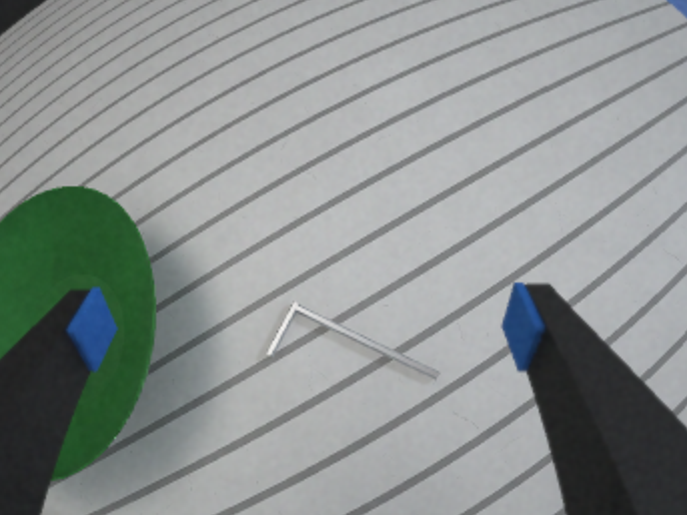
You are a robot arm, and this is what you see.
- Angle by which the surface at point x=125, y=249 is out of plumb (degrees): 49°
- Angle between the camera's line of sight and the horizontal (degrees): 69°
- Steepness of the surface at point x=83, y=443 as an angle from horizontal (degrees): 41°
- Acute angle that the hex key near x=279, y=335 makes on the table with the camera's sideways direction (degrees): 27°
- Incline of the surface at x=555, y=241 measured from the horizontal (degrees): 0°
